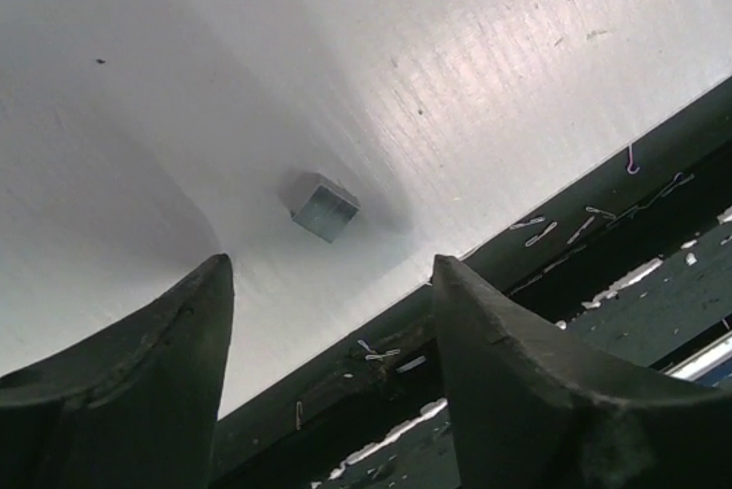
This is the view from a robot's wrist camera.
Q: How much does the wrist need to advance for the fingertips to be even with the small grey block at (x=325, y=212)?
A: In the pointing direction, the distance still to close between the jaws and the small grey block at (x=325, y=212) is 1 cm.
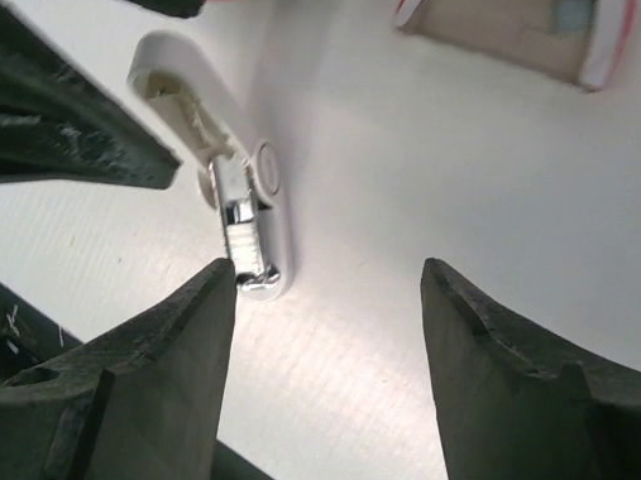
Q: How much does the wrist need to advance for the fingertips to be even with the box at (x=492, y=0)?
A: In the pointing direction, the distance still to close between the jaws and the box at (x=492, y=0) is 11 cm.
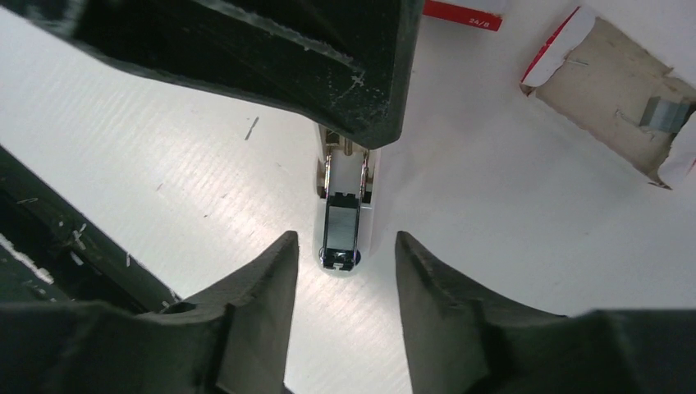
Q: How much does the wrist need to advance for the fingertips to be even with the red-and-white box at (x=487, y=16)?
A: In the pointing direction, the distance still to close between the jaws and the red-and-white box at (x=487, y=16) is 6 cm.
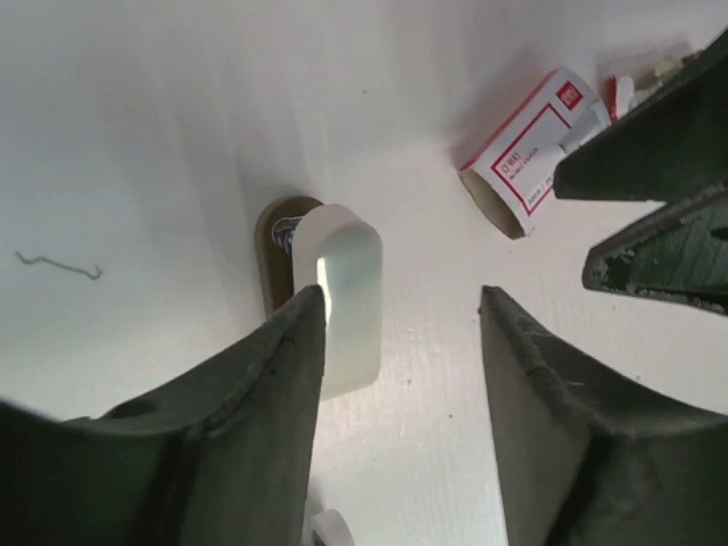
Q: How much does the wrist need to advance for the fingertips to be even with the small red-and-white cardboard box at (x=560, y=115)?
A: In the pointing direction, the distance still to close between the jaws and the small red-and-white cardboard box at (x=560, y=115) is 11 cm.
